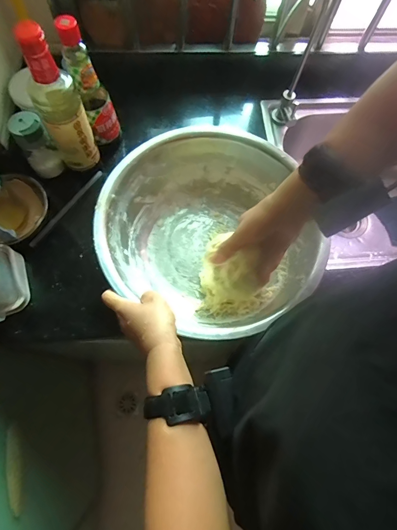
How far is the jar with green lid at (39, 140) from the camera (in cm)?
54.0
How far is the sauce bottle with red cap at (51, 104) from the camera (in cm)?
47.3
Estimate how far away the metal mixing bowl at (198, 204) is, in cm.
51.3
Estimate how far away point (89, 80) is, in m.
0.490
